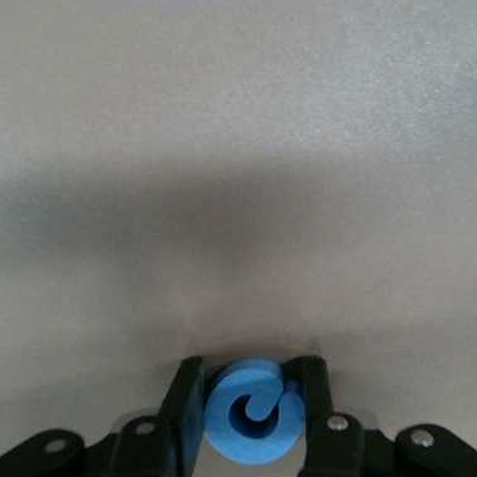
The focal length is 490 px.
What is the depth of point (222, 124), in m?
0.146
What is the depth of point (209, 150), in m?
0.147
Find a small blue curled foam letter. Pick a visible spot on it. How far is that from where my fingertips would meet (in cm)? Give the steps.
Where the fingertips would meet: at (253, 383), depth ≈ 16.4 cm
Small blue curled foam letter: at (252, 411), depth ≈ 14.7 cm
Forward = object depth - fingertip depth = 14.7 - 16.4 = -1.7 cm
Right of the fingertips ≈ 0.1 cm
Down from the fingertips ≈ 0.2 cm
Straight-line distance = √(forward² + right² + down²) = √((-1.7)² + 0.1² + 0.2²) = 1.7 cm
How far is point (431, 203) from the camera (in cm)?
15.0
